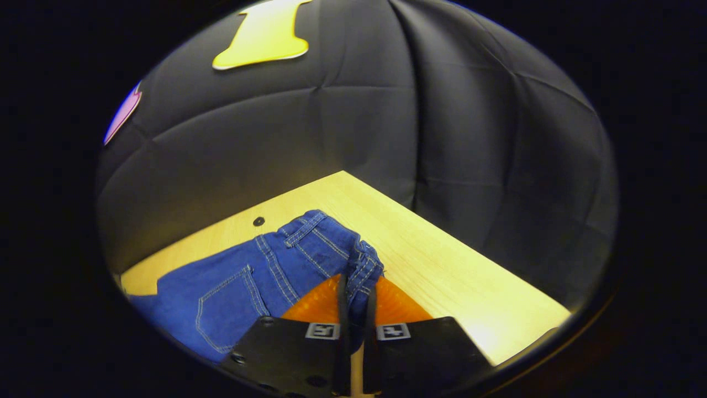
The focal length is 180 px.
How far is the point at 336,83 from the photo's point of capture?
0.833 feet

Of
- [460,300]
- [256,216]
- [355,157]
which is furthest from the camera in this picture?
[355,157]

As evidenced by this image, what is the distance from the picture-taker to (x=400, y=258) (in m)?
0.172

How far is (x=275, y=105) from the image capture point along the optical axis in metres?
0.226

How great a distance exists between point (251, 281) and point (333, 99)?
13.37 inches

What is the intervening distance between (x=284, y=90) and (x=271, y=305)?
32.7cm

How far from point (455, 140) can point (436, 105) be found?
0.112 metres

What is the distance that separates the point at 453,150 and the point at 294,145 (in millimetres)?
378

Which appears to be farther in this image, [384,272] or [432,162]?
[432,162]

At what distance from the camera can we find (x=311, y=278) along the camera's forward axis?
0.477 ft

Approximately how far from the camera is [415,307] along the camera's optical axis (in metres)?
0.082

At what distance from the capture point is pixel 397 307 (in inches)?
3.29

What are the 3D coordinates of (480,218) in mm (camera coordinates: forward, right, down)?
(434, 378, 52)

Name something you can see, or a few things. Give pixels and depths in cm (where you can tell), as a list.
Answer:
- back pocket [226, 304]: 11.0 cm
- table [453, 265]: 14.8 cm
- black cloth wall [442, 121]: 35.9 cm
- waistband [364, 265]

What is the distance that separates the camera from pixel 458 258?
15.4 centimetres

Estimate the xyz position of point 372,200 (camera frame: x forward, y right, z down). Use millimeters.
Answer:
(279, 28, -5)

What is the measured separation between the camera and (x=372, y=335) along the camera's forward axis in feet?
0.193
